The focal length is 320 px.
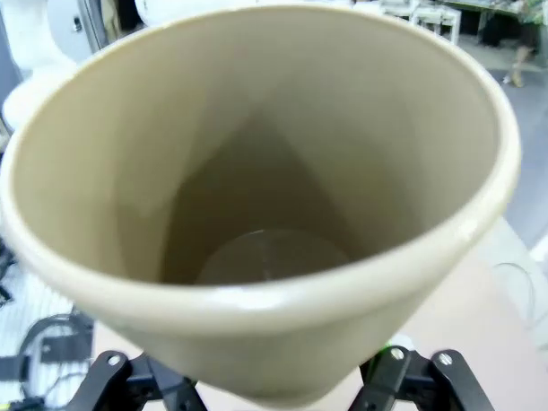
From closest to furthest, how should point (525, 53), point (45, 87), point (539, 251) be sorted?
point (45, 87), point (539, 251), point (525, 53)

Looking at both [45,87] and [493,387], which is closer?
[493,387]

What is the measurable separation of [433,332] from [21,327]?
2.752ft

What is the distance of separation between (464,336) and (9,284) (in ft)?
3.326

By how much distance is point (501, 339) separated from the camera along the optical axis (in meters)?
0.325

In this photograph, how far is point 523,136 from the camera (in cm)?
204.0

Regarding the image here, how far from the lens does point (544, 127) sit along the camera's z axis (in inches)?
83.29

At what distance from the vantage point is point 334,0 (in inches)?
106.47

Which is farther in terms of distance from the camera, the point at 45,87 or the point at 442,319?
the point at 45,87

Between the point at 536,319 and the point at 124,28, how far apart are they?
14.534ft

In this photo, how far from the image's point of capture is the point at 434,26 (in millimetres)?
2591

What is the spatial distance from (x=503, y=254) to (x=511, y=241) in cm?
11.3

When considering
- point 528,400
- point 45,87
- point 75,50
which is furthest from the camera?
point 75,50

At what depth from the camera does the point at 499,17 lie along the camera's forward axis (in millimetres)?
3302

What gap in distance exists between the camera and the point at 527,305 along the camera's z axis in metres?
1.125

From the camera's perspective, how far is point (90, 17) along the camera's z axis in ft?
9.365

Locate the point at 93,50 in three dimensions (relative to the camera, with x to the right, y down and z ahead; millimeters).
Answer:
(-2139, -1845, 3135)

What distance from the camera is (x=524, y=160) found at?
6.022 feet

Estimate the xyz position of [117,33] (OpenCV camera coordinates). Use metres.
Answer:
(-1.835, -2.015, 3.119)

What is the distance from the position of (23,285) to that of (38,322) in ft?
0.599

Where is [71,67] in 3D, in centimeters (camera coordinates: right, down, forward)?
(-52.4, -35.9, 67.3)

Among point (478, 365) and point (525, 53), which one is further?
point (525, 53)

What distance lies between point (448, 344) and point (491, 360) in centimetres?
6.5
